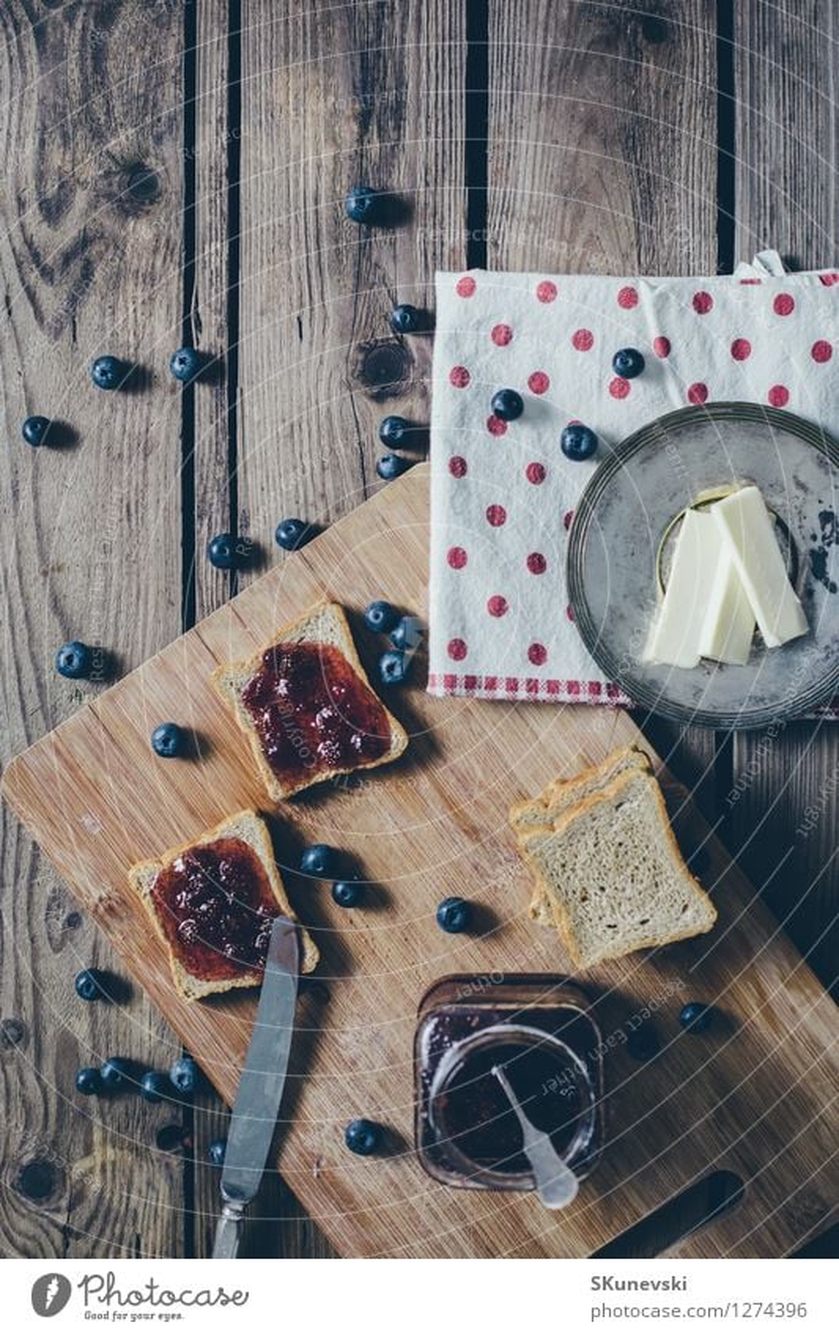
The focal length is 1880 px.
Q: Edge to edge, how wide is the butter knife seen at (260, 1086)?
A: 2.2 cm
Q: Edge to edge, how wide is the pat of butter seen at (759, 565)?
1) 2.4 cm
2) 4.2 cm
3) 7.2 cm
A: 1
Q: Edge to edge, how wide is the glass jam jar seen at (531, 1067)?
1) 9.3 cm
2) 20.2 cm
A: 1
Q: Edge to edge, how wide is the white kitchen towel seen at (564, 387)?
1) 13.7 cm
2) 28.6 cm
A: 2
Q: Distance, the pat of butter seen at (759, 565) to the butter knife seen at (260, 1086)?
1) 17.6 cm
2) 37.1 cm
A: 2
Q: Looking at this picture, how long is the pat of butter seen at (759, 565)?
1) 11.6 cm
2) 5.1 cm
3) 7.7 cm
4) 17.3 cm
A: 3
